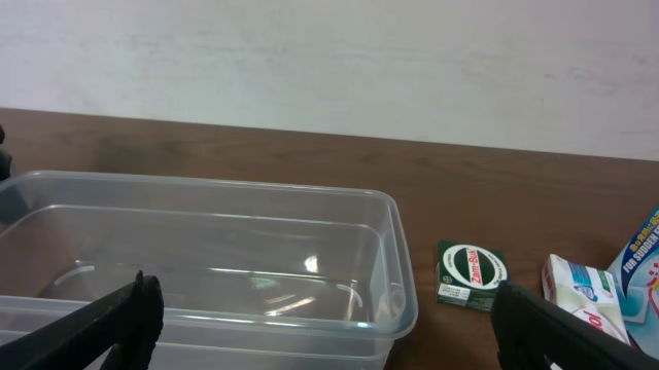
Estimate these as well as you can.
[request] Determine whether the green Zam-Buk box at <472, 270> is within 50 centimetres of the end-effector fingertips. (Y/N)
[reply] Y
[request] quick check: the container at <278, 258> left or right of the tool tip
[reply] left
[request] Forward distance along the approach axis, fingertips to the container at <278, 258>?
[reply] ~18.0 centimetres
